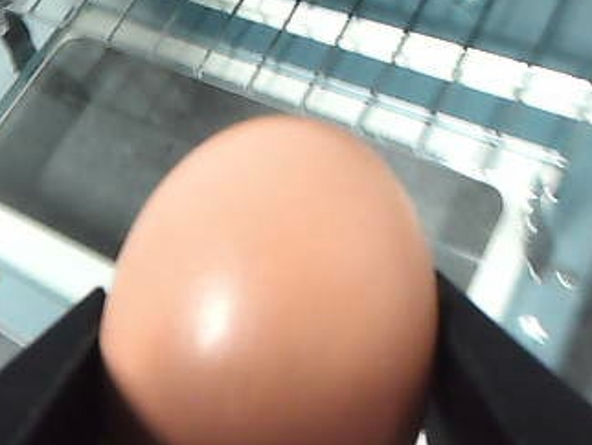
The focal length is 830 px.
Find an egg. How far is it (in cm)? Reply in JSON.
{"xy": [271, 315], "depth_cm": 8.9}
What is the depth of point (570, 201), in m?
0.324
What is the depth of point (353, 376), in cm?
8.9
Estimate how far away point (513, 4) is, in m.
0.362
